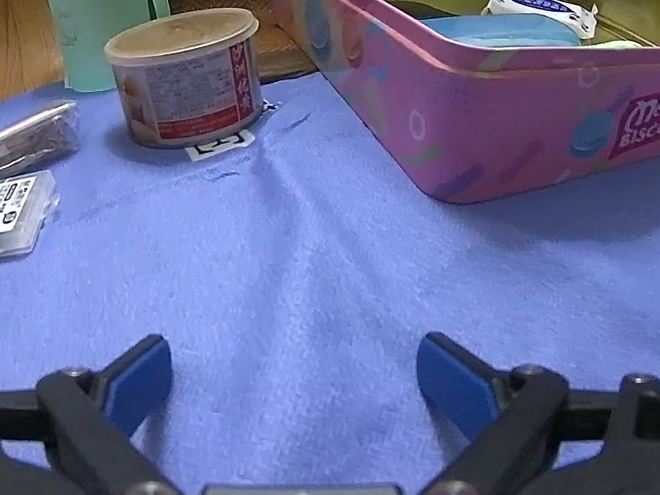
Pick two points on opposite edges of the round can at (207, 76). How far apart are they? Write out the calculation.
Actual size ≈ 7.4 cm
Endpoints: (120, 96), (256, 66)
Size in pixels = √((256 - 120)² + (96 - 66)²) = 139 px
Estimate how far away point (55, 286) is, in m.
0.186
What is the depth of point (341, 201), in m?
0.213
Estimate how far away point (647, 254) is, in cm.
17.9
